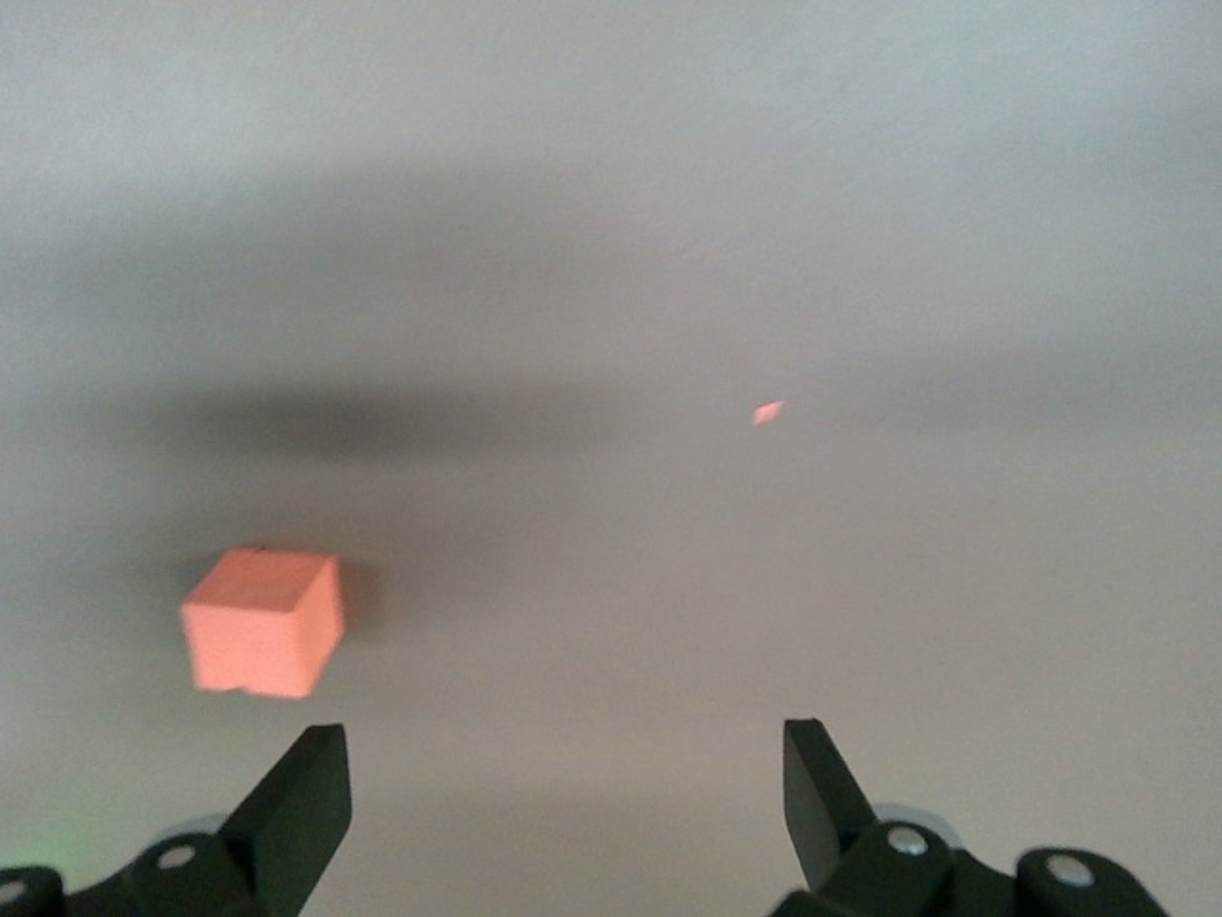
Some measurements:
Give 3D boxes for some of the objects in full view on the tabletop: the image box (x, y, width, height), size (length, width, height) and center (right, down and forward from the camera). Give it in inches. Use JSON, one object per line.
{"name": "orange cube", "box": [181, 548, 163, 149], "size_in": [2.7, 2.5, 2.4], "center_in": [-8.0, 3.7, 17.4]}

